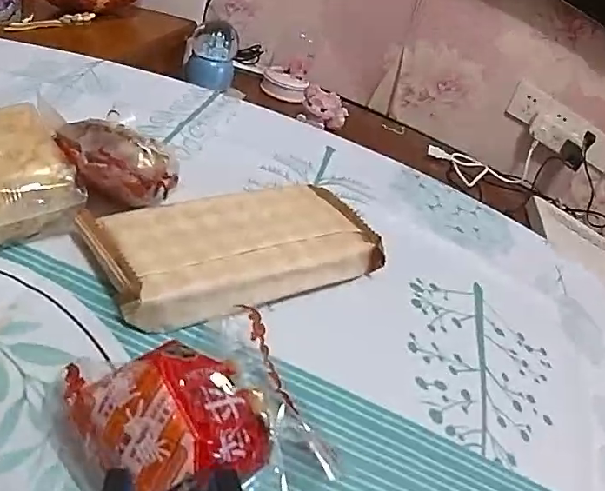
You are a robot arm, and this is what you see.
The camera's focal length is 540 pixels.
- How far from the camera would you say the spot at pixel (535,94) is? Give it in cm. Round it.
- Close to 114 cm.
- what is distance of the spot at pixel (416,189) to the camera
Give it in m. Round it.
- Estimated at 0.33 m.
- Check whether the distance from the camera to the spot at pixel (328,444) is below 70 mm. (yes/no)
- No
